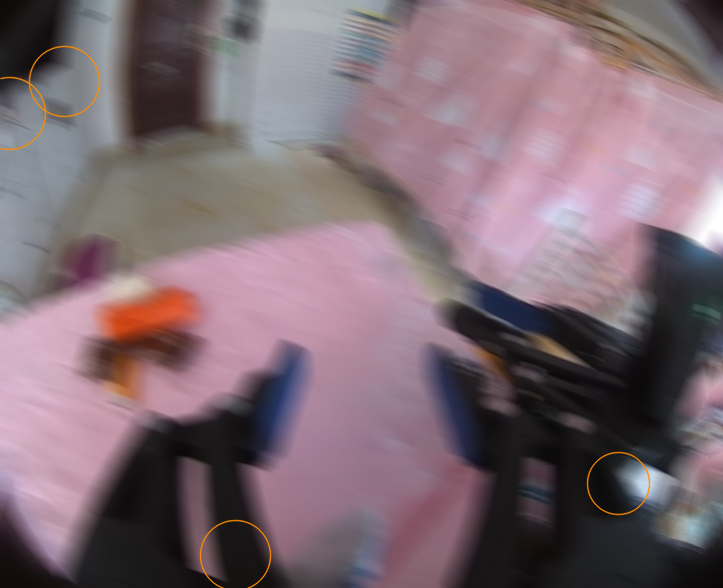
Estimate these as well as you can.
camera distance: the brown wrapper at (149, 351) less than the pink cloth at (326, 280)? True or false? true
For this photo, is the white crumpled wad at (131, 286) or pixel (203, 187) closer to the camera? Pretty sure it's the white crumpled wad at (131, 286).
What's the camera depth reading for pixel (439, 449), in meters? Pixel (439, 449) sits about 0.20 metres away.
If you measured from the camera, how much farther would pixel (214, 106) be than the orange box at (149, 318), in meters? Looks like 1.79 metres.
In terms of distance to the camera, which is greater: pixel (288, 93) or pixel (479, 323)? Pixel (288, 93), by depth.
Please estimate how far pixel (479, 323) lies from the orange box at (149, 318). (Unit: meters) approx 0.25 metres
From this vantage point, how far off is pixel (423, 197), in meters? I'd say 1.42 metres.
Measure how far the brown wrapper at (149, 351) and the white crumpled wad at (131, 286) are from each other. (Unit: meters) About 0.07 metres apart.
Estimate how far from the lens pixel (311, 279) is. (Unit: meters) About 0.28 metres from the camera.
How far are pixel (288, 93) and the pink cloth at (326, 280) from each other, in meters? Around 2.26 metres.
